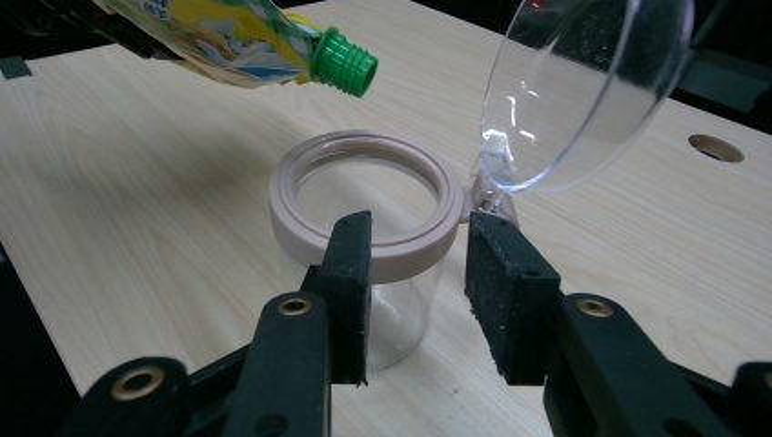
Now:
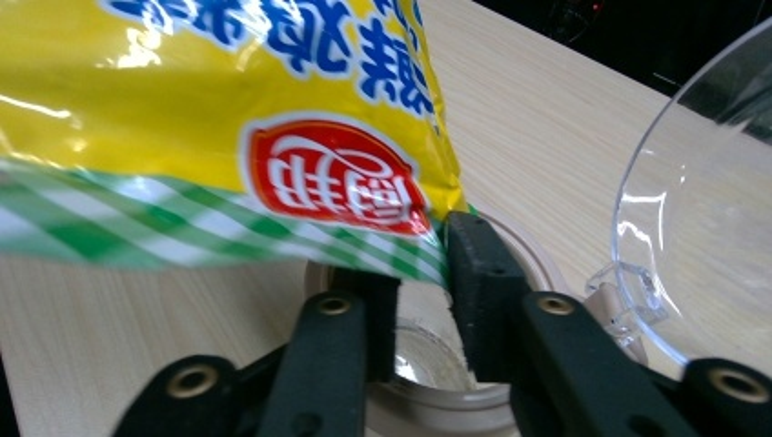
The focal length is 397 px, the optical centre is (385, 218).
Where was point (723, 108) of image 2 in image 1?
[537, 38]
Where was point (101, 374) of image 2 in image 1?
[120, 315]
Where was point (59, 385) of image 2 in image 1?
[88, 325]
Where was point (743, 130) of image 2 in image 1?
[551, 50]
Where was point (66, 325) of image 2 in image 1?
[86, 284]
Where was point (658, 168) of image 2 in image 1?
[505, 83]
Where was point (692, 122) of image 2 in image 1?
[520, 50]
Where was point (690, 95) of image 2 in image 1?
[515, 32]
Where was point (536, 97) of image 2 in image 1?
[472, 77]
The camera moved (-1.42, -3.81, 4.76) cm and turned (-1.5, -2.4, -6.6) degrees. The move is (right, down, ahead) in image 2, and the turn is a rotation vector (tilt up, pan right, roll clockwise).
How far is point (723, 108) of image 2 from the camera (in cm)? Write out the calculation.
Same point in image 1: (537, 38)
Lens distortion: small
Corrected for the turn = (537, 38) rotated by (1.5, 2.4, 6.6) degrees = (579, 42)
Disparity in x = 579 - 723 = -144 px
Pixels from centre = 579 - 385 = 194 px
Depth = (focal length · move right - pixels from centre · move ahead) / disparity = (397 · (-1.42) - 194 · 4.76) / (-144) = (-563.74 - 923.44) / (-144) = -1487.18 / (-144) = 10.3 cm
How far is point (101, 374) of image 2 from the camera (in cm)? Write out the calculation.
Same point in image 1: (120, 315)
Lens distortion: small
Corrected for the turn = (120, 315) rotated by (1.5, 2.4, 6.6) degrees = (136, 273)
Disparity in y = 273 - 374 = -101 px
Pixels from centre = 273 - 218 = 55 px
Depth = (focal length · move down - pixels from centre · move ahead) / disparity = (397 · (-3.81) - 55 · 4.76) / (-101) = (-1512.57 - 261.8) / (-101) = -1774.37 / (-101) = 17.6 cm
